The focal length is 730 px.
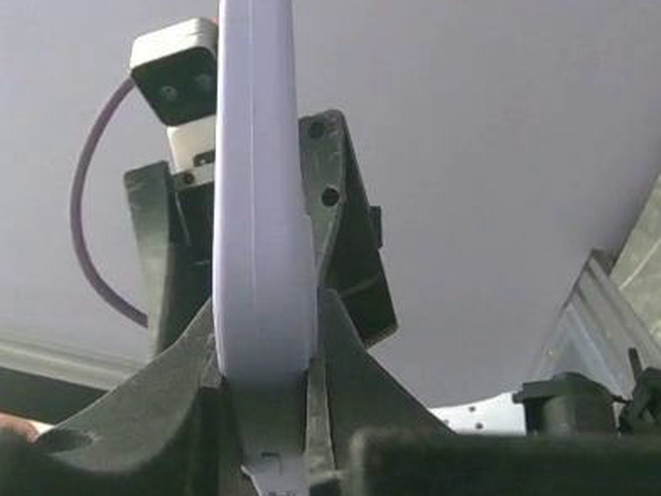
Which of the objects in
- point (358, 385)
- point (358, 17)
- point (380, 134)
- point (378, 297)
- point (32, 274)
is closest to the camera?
point (358, 385)

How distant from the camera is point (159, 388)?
0.291 feet

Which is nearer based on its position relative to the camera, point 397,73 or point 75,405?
point 397,73

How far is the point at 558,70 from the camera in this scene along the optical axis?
2.516ft

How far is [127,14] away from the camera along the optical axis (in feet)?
2.417

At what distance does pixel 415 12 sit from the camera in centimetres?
73.8

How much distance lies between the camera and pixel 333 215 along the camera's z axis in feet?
0.983

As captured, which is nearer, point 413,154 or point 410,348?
point 413,154

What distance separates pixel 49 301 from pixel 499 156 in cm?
56.3

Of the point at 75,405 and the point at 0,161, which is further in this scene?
the point at 75,405

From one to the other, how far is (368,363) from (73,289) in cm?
85.0

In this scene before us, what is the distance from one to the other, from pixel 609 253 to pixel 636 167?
0.360 ft

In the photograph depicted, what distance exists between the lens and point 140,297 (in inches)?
35.23

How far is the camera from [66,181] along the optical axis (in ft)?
2.687

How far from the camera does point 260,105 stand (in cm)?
11.3

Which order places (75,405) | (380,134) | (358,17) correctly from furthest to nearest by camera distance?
(75,405), (380,134), (358,17)

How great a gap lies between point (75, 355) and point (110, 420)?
89.8cm

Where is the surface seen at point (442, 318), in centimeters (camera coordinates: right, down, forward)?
(13.6, 8.5, 90.9)

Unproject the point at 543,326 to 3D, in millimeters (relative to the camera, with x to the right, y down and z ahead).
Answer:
(262, 95, 917)

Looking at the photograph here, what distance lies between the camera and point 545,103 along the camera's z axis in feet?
2.572

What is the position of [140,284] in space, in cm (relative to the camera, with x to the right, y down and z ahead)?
(-23.0, 4.3, 88.3)

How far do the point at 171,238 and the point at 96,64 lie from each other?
0.515 m

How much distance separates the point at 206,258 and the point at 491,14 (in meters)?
0.518
